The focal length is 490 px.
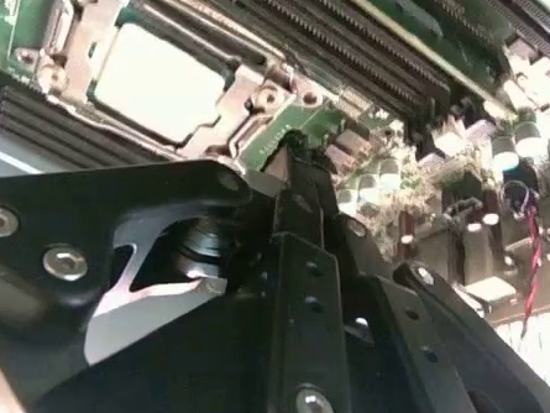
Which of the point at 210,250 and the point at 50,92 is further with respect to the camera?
the point at 50,92

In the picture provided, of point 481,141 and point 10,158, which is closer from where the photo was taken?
point 481,141

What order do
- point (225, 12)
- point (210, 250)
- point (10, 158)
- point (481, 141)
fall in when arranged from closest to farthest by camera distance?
1. point (210, 250)
2. point (225, 12)
3. point (481, 141)
4. point (10, 158)

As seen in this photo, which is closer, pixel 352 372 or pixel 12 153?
pixel 352 372

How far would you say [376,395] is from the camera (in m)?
0.077

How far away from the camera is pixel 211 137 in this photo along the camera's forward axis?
0.626 feet

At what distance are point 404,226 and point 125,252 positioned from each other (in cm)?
14.6

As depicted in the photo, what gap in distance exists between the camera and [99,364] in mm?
63

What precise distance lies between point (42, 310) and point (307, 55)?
11.9 centimetres

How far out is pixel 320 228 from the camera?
114 mm

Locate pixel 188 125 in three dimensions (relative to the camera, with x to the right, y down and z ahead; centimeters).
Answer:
(-3.3, -3.1, 18.6)

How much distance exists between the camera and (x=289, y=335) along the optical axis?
0.236 ft

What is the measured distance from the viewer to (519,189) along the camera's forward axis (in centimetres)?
17.5

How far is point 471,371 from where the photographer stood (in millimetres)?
95

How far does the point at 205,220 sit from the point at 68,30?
0.327 ft

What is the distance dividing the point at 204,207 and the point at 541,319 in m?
0.153

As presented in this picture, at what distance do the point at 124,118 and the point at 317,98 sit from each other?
78mm

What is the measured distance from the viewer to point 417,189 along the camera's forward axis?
202mm

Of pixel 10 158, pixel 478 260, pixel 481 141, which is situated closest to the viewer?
pixel 481 141

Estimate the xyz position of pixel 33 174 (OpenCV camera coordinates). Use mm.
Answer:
(-40, -5, 80)

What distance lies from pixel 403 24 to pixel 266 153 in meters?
0.095

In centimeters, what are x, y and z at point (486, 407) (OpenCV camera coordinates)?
(3.8, 3.6, 9.0)

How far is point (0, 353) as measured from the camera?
6.4cm
